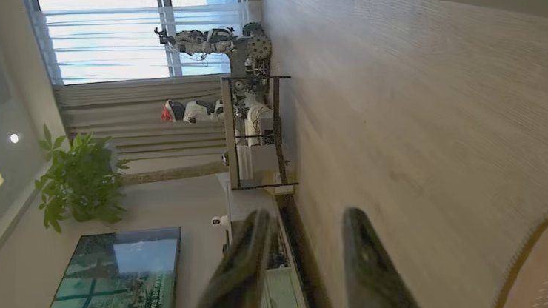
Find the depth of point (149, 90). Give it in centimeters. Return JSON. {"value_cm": 367.2}
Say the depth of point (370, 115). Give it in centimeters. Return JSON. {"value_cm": 117.4}
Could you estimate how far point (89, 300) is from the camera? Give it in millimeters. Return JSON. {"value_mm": 2523}
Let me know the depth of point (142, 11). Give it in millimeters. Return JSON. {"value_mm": 3525}
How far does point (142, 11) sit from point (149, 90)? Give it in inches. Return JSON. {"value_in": 28.6}
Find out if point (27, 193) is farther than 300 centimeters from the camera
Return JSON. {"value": true}
